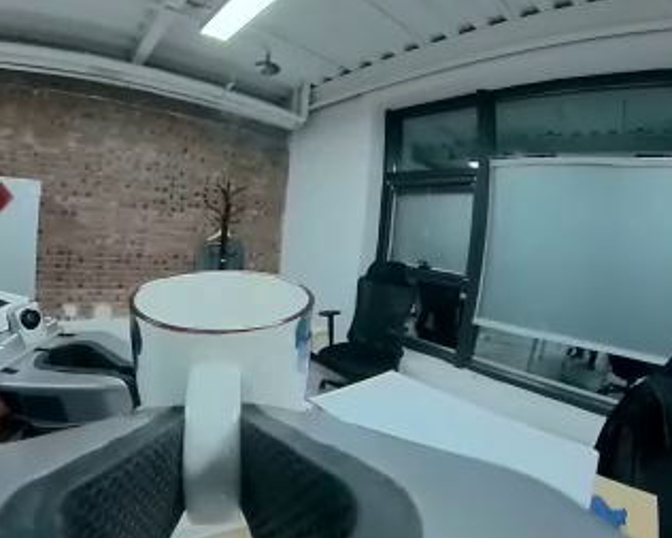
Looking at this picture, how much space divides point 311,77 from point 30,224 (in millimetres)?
2873

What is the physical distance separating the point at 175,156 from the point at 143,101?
60.0 cm

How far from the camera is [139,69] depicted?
6.320 feet

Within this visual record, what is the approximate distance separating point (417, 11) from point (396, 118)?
1.158m

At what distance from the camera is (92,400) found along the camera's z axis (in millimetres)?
119

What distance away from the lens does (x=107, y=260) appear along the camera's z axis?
2.290m

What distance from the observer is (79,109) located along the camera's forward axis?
190.1cm

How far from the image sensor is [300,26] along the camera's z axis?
215.3 centimetres

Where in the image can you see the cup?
(224, 330)

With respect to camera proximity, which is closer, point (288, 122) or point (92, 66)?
point (92, 66)

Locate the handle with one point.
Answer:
(211,436)

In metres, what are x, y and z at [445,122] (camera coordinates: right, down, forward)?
(1.037, -1.270, 2.890)

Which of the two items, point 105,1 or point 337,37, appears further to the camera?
point 337,37

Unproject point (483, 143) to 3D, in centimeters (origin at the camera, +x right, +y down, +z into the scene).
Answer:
(122.1, -95.8, 259.6)

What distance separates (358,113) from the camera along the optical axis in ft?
9.920

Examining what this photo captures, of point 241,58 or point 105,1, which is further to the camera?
point 241,58

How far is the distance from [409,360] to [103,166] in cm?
303.9

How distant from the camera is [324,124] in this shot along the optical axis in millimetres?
3267

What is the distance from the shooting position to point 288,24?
2.112m
